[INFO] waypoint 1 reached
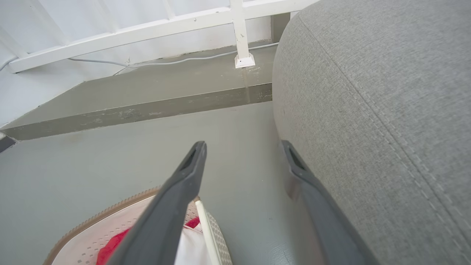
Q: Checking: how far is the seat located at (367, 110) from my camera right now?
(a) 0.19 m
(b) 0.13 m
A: b
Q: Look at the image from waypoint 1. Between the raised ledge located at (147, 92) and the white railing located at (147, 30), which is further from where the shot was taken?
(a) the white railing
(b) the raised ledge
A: b
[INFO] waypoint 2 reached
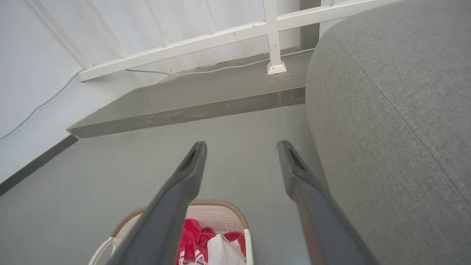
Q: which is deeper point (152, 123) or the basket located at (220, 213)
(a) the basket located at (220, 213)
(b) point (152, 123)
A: b
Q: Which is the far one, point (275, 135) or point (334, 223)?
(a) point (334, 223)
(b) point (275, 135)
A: b
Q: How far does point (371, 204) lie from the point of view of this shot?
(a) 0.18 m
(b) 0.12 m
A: a
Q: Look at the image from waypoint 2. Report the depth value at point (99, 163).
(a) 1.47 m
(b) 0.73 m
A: b
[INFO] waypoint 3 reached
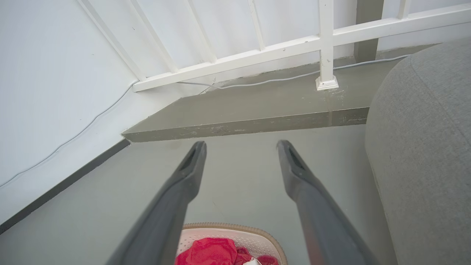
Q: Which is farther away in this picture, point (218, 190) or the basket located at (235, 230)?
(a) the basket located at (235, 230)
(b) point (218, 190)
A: b
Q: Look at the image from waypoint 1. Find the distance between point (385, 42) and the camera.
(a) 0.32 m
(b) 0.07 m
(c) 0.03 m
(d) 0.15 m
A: d
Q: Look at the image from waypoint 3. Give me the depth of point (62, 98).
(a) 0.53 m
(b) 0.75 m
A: b
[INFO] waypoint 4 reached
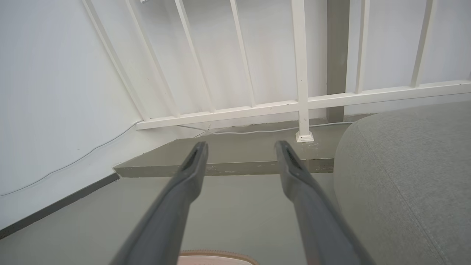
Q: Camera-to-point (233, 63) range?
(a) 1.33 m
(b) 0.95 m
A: b
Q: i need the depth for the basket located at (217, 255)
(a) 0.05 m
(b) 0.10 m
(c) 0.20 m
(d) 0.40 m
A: d
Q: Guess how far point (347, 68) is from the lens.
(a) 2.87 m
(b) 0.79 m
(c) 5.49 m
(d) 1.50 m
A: b
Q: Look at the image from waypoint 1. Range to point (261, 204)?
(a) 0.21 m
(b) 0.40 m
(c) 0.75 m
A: b
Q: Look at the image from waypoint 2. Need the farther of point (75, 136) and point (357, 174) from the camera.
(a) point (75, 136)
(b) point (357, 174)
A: a
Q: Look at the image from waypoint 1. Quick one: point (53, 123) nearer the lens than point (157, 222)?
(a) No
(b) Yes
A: a
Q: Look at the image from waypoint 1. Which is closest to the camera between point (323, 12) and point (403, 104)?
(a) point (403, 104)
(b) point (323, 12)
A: a
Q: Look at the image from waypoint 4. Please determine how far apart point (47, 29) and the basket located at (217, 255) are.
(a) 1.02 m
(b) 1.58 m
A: a
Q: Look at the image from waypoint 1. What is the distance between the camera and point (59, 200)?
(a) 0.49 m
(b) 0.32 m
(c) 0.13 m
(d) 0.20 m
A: a
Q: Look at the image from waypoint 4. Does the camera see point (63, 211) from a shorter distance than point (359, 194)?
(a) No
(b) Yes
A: a
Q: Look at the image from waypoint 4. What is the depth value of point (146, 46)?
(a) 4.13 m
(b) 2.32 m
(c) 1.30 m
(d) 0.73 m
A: d
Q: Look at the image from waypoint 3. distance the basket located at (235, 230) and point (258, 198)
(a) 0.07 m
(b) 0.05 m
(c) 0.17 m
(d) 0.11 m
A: c
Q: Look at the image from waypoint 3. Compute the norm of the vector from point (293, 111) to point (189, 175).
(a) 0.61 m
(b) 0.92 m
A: a
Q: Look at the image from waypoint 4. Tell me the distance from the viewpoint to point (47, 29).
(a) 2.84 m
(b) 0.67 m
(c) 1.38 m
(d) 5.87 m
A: b
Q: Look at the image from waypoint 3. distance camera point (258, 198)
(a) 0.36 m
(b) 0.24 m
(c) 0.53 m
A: c
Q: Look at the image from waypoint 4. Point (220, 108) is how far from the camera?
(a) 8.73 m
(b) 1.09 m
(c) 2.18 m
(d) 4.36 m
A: b
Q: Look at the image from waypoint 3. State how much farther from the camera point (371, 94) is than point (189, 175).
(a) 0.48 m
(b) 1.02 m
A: a
